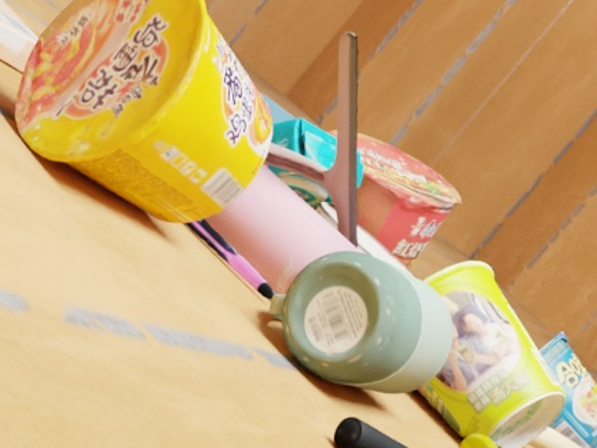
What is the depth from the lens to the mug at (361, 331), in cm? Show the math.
Edge pixels: (270, 314), (452, 314)
Real span across the line of sight ≈ 11.7 cm
Span in pixels = 452 − 270 = 182 px
Focal length ≈ 1260 px
Depth = focal length × real span / span in pixels = 1260 × 11.7 / 182 = 81.0 cm
